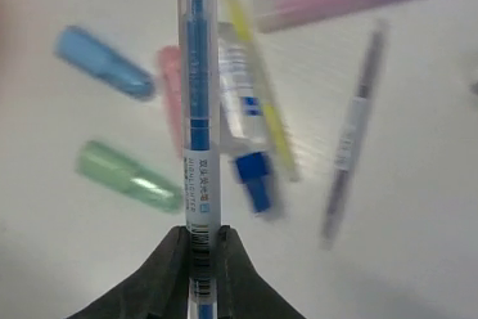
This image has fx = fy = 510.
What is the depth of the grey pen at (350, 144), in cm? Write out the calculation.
Actual span ≈ 15.0 cm
Endpoints: (325, 244), (381, 21)
Span in the image = √((381 − 325)² + (244 − 21)²) = 230 px
Distance = focal length × actual span ÷ span in the image = 510 × 15.0 ÷ 230 = 33.3 cm
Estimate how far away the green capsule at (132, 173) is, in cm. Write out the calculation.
Actual span ≈ 2.4 cm
Endpoints: (123, 193), (138, 163)
Span in the image = √((138 − 123)² + (193 − 163)²) = 34 px
Distance = focal length × actual span ÷ span in the image = 510 × 2.4 ÷ 34 = 36.0 cm
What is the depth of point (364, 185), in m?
0.32
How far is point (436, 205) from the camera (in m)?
0.31
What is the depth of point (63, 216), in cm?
38.2
